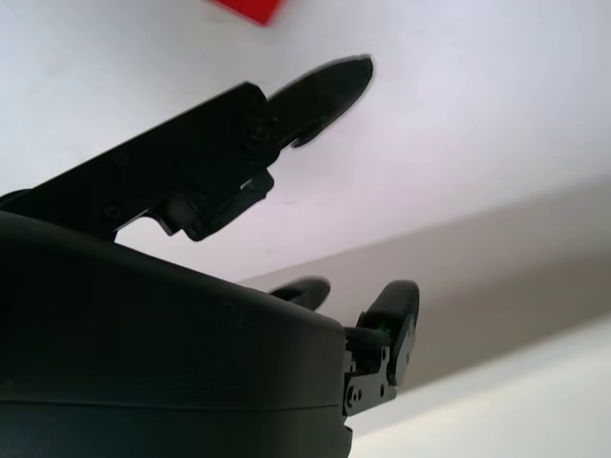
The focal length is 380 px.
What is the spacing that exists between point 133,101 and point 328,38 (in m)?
0.157

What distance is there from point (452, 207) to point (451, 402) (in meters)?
0.319

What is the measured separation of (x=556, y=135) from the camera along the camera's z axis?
0.505m

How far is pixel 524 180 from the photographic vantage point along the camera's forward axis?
61.8cm

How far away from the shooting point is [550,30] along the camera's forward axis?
333mm

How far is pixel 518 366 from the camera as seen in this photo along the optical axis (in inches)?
24.06

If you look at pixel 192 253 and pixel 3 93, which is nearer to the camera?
pixel 3 93

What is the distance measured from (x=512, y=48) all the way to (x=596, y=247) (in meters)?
0.640

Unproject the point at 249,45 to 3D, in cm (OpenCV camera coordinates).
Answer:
(-4.6, -13.4, 27.0)

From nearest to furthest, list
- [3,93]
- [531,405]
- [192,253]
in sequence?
[3,93] < [192,253] < [531,405]

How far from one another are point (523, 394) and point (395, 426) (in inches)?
10.42

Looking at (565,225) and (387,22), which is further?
(565,225)

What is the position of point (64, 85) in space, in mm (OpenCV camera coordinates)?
(-173, -101, 258)

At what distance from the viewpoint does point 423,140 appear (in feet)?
1.441

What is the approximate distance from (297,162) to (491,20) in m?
0.219

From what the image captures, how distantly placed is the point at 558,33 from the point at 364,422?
1.857 ft

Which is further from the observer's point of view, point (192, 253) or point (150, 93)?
point (192, 253)

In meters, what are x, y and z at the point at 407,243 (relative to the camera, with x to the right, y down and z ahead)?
(0.183, 0.027, 0.735)

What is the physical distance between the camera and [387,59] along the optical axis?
0.317 m

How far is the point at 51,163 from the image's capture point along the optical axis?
1.040 feet

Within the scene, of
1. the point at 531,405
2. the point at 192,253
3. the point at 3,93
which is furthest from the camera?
the point at 531,405

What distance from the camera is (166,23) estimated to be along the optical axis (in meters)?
0.240

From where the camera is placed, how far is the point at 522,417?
66.5 cm
